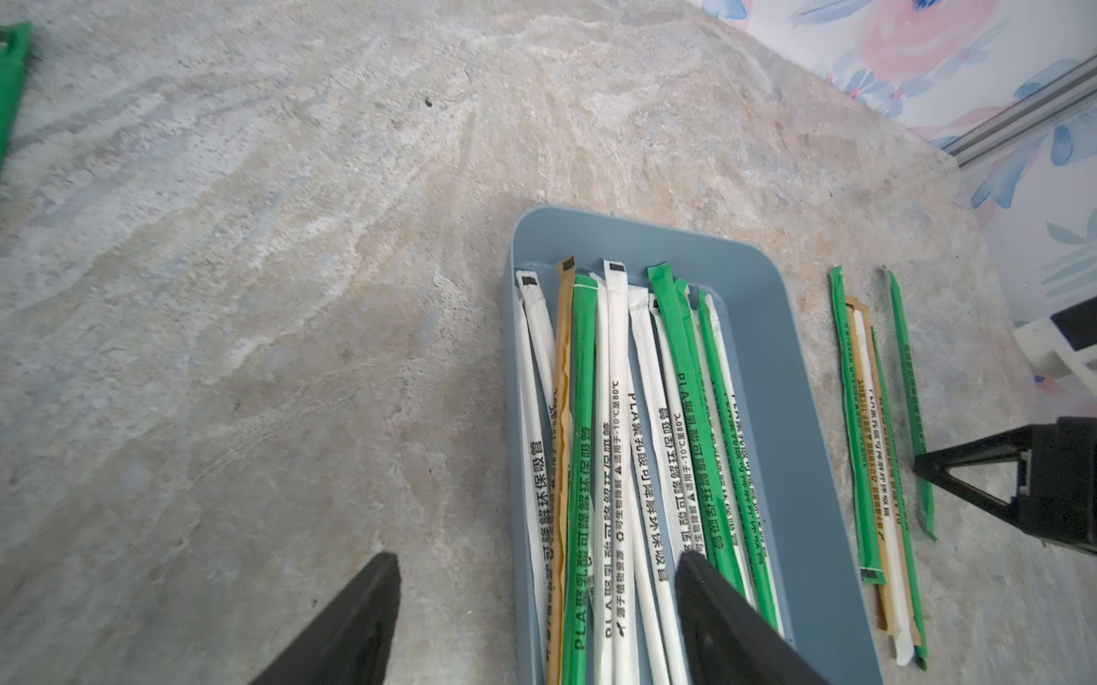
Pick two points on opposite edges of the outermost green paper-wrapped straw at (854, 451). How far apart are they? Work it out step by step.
Actual size ≈ 22.7 cm
Endpoints: (830, 271), (873, 584)
Size in pixels = √((873 − 830)² + (584 − 271)²) = 316 px
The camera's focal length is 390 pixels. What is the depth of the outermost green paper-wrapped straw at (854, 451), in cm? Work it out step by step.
Distance from the camera = focal length × actual size / size in pixels = 390 × 22.7 / 316 = 28.0 cm
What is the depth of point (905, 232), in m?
0.416
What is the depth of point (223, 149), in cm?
17.9
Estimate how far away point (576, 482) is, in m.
0.183
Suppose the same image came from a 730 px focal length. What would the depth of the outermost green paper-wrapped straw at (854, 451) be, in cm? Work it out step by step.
Distance from the camera = focal length × actual size / size in pixels = 730 × 22.7 / 316 = 52.4 cm
